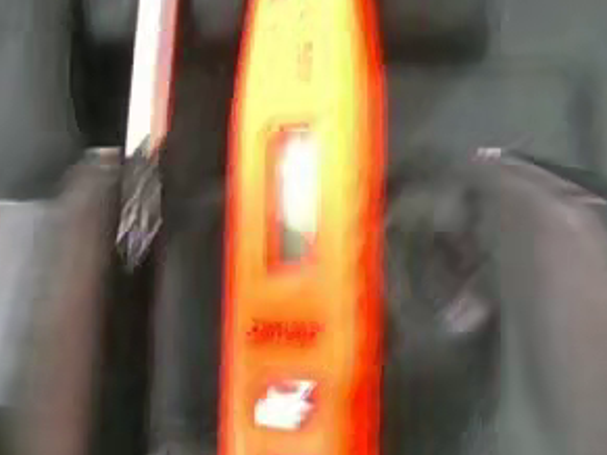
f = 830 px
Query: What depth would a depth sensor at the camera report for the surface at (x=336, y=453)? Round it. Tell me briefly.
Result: 9cm.
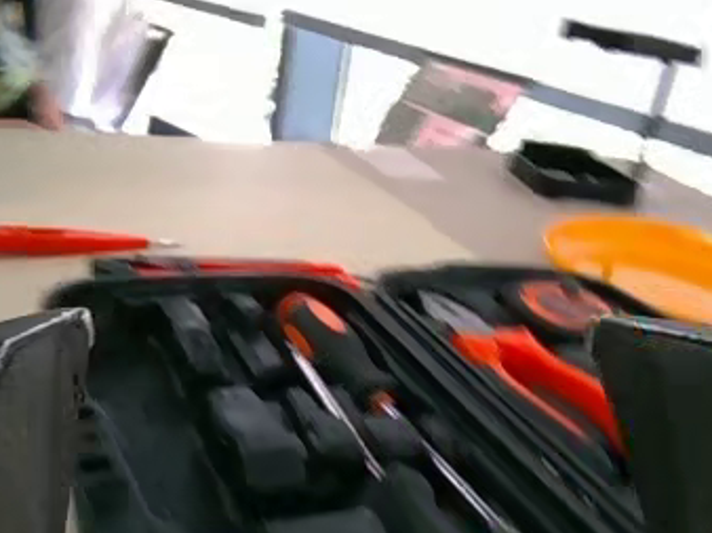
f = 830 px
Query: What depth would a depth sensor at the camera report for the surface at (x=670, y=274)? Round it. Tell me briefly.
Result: 59cm.
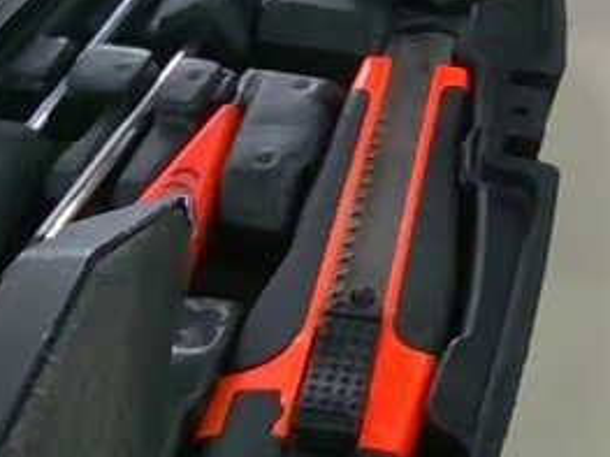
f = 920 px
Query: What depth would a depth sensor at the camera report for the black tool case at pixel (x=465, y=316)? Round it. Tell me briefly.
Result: 17cm.
